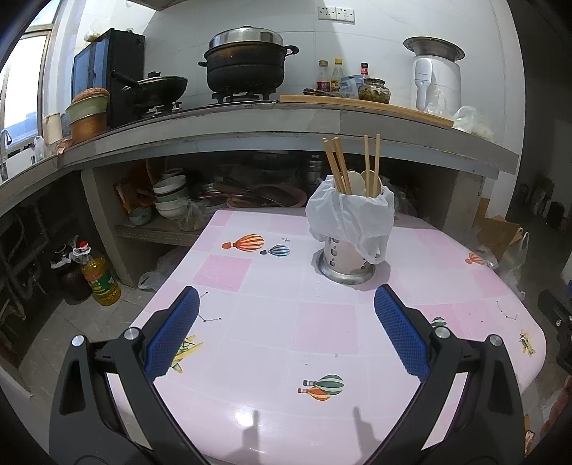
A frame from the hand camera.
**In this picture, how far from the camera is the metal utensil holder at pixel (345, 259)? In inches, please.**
About 14.7 in.

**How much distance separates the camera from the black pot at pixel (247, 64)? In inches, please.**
It's roughly 20.6 in from the lens.

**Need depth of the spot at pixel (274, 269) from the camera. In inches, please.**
The depth is 16.5 in.

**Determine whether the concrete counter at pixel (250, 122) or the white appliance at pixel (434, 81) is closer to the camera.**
The concrete counter is in front.

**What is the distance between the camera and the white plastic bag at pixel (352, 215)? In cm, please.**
The camera is 32.0 cm from the white plastic bag at pixel (352, 215).

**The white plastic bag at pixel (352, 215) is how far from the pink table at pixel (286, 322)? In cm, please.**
About 19.1 cm.

